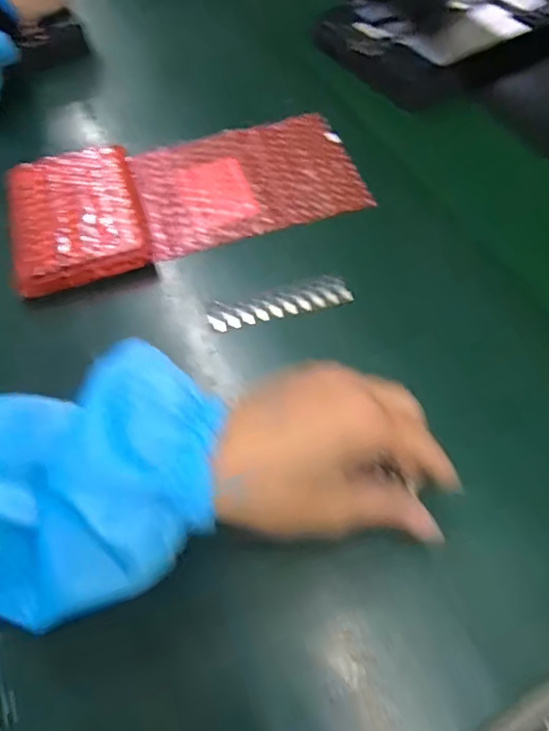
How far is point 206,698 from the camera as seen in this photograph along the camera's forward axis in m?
0.290

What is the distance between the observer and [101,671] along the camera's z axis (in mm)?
293

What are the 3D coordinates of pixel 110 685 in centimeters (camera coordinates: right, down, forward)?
(-8.1, 15.6, 29.1)

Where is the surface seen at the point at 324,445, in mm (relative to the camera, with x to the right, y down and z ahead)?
(22, 34, 245)

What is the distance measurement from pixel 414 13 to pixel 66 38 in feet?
1.157

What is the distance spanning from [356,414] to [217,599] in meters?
0.136

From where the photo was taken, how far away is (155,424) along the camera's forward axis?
246mm

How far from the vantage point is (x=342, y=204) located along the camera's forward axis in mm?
416

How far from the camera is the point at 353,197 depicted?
420mm

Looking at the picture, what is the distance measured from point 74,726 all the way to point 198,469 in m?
0.145

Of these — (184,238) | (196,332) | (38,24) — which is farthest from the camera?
(38,24)

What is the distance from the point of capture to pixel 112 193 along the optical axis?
0.402 m

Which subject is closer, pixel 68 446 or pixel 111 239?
pixel 68 446

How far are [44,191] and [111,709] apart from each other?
33.5cm

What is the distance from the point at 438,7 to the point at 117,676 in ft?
2.043

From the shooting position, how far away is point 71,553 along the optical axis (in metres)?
0.252

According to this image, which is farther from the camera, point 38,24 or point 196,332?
point 38,24

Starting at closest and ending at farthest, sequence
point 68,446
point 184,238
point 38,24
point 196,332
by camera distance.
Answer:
point 68,446 → point 196,332 → point 184,238 → point 38,24

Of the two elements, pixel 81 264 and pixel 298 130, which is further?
pixel 298 130

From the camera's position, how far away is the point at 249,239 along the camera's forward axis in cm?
40.5

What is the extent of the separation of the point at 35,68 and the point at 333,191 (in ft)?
1.073

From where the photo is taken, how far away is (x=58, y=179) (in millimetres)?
410

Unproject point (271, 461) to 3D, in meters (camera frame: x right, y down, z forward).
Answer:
(-0.001, 0.041, 0.246)
